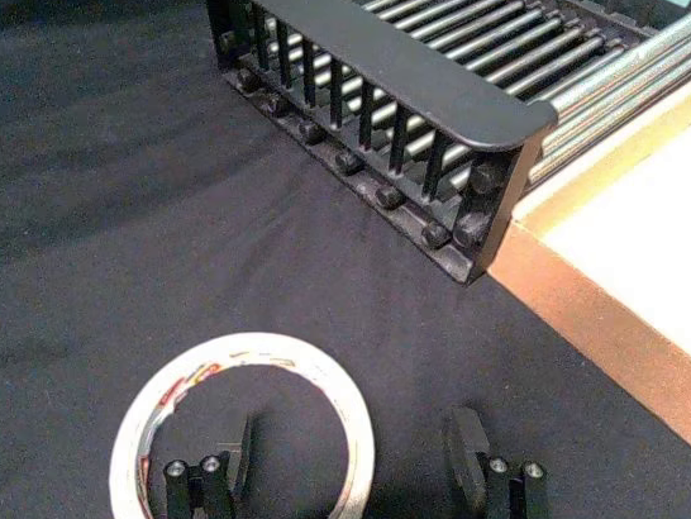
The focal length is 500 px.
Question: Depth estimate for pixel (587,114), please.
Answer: The camera is 203 mm from pixel (587,114).

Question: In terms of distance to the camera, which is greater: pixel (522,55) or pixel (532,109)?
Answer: Farther: pixel (522,55)

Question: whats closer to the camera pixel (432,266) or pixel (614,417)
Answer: Pixel (614,417) sits closer.

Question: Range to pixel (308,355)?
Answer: Somewhere near 193 mm.

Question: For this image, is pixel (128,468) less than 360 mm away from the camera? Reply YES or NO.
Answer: YES

